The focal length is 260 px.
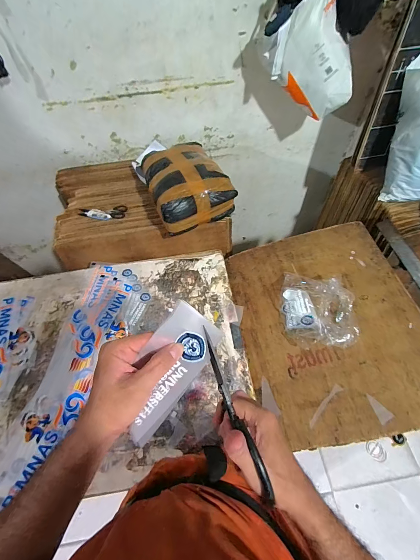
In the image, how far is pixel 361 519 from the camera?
108.6 cm

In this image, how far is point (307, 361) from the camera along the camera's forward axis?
0.666m

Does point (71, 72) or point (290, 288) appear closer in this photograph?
point (290, 288)

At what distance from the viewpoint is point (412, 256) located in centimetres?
71.3

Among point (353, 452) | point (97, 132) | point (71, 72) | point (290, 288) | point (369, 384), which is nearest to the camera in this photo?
point (369, 384)

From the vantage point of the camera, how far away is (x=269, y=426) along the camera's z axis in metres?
0.299

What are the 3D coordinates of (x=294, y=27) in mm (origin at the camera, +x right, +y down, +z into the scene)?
(229, -690, 713)

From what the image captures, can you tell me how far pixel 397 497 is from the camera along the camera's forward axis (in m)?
1.113

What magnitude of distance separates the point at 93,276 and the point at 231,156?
0.792m

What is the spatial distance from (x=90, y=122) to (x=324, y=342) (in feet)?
3.611

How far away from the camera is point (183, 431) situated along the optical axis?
0.617 metres

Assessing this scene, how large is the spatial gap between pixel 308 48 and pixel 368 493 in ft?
5.498

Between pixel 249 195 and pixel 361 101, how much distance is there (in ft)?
1.910

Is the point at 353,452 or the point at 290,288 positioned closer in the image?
the point at 290,288

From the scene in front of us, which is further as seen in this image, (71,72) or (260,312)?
(71,72)

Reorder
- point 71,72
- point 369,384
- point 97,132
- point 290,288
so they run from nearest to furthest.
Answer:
point 369,384 → point 290,288 → point 71,72 → point 97,132

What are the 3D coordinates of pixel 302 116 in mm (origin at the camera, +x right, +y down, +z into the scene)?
(376, -665, 1065)

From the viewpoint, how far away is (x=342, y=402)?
605mm

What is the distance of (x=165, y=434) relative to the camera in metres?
0.614

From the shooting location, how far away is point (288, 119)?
106.8 centimetres

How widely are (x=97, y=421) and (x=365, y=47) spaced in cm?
135.5

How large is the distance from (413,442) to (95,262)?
158.0 cm

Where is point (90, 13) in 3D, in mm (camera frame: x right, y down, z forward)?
(-341, -759, 744)
